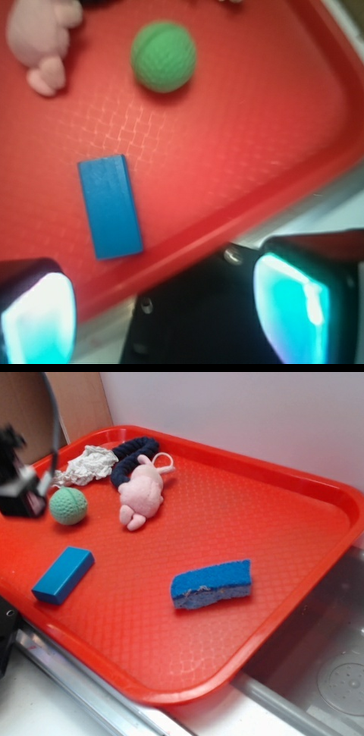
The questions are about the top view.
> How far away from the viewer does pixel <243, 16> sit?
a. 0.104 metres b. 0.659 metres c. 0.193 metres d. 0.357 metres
c. 0.193 metres
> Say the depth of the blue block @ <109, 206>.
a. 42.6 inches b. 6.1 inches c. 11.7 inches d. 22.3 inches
b. 6.1 inches
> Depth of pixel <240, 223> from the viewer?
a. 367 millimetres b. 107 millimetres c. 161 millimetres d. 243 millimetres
c. 161 millimetres
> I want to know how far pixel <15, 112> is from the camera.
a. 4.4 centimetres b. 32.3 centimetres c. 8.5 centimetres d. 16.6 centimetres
d. 16.6 centimetres
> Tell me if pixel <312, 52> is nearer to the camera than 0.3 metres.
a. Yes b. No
a. Yes
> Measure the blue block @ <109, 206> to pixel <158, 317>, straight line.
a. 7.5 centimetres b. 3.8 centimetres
a. 7.5 centimetres
